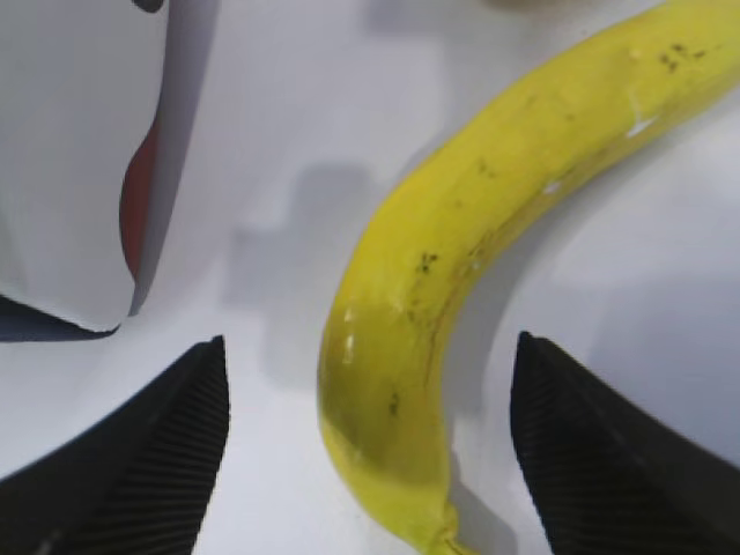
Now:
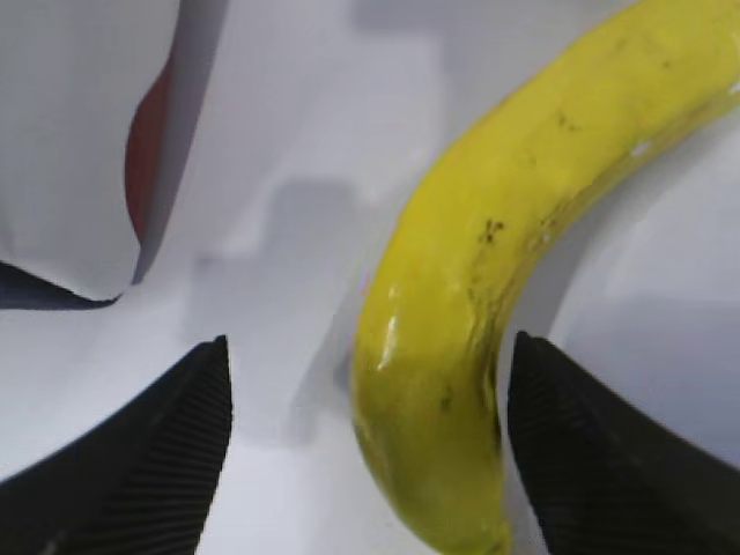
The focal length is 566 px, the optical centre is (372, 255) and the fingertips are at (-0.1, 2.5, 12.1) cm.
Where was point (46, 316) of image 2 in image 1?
[53, 347]
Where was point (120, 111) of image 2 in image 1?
[111, 174]
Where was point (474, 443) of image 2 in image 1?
[420, 441]
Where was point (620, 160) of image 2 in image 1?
[534, 197]
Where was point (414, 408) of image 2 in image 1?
[368, 412]
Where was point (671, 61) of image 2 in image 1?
[573, 114]
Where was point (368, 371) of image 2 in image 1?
[329, 382]
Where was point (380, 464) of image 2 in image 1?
[343, 461]
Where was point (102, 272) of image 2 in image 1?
[102, 307]
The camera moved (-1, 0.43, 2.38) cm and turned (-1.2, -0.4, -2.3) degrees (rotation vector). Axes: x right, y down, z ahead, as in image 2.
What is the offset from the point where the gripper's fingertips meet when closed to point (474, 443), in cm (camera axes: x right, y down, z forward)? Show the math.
Match in image 1: (420, 441)
Lens distortion: small
Without the rotation = (420, 441) rotated by (1.2, 0.4, 2.3) degrees = (416, 430)
Disparity in x = 416 - 474 = -58 px
Pixels from centre = 416 - 372 = 44 px
Depth = (focal length * move right - pixels from centre * move ahead) / disparity = (566 * (-1) - 44 * 2.38) / (-58) = (-566 - 104.72) / (-58) = -670.72 / (-58) = 11.6 cm
Right of the camera = (x - centre x) * depth / focal length = (474 - 372) * 11.6 / 566 = 2.1 cm
Down from the camera = (y - centre y) * depth / focal length = (443 - 255) * 11.6 / 566 = 3.9 cm
From the fingertips = (right, down, depth) - fingertips = (2.1, 3.9, 11.6) - (-0.1, 2.5, 12.1) = (2.2, 1.4, -0.5) cm
Between the fingers? maybe
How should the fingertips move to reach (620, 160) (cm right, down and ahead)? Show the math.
Match in image 1: (534, 197)
Lens distortion: small
Without the rotation = (534, 197) rotated by (1.2, 0.4, 2.3) degrees = (541, 192)
Disparity in x = 541 - 620 = -79 px
Pixels from centre = 541 - 372 = 169 px
Depth = (focal length * move right - pixels from centre * move ahead) / disparity = (566 * (-1) - 169 * 2.38) / (-79) = (-566 - 402.22) / (-79) = -968.22 / (-79) = 12.3 cm
Right of the camera = (x - centre x) * depth / focal length = (620 - 372) * 12.3 / 566 = 5.4 cm
Down from the camera = (y - centre y) * depth / focal length = (160 - 255) * 12.3 / 566 = -2.1 cm
From the fingertips = (right, down, depth) - fingertips = (5.4, -2.1, 12.3) - (-0.1, 2.5, 12.1) = (5.5, -4.6, 0.2) cm
Between the fingers? no
